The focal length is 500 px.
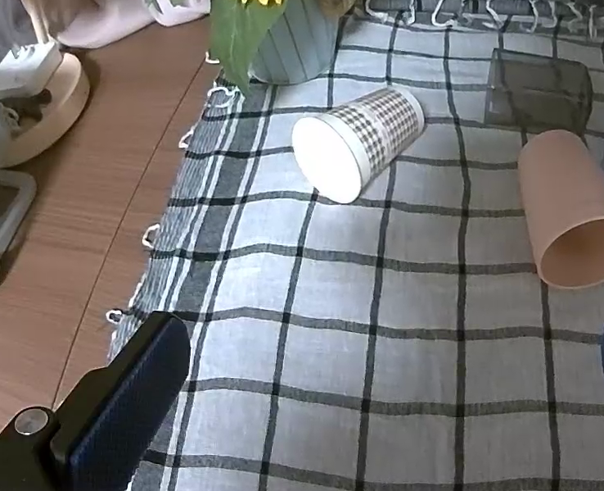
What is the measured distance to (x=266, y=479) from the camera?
0.30m

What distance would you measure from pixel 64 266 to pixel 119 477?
0.38 metres

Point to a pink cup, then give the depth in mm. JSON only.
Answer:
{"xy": [574, 215], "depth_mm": 281}

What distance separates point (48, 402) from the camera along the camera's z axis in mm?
349

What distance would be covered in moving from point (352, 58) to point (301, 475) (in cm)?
41.1

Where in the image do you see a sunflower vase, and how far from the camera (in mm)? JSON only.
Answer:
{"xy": [291, 43], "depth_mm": 452}

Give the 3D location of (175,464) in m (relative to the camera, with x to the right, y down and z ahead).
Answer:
(-0.089, 0.147, 0.308)

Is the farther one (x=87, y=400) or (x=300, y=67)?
(x=300, y=67)

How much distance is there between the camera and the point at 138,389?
93 millimetres

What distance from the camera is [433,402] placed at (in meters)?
0.30

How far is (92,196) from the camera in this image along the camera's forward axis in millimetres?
464

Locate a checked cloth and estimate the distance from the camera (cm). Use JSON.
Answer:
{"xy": [402, 354], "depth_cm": 32.8}

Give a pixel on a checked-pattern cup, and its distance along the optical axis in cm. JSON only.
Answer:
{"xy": [361, 141], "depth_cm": 36.3}

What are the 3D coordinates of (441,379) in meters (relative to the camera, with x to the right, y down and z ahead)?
(0.088, 0.089, 0.313)

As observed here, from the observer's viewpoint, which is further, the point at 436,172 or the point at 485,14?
the point at 485,14

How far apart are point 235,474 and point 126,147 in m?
0.34

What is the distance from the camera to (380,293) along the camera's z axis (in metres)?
0.36

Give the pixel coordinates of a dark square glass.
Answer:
(538, 100)

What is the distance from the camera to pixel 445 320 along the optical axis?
0.34m

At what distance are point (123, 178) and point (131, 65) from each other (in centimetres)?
20.1

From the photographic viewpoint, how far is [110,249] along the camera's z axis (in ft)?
1.39

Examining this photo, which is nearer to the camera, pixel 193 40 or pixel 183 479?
pixel 183 479
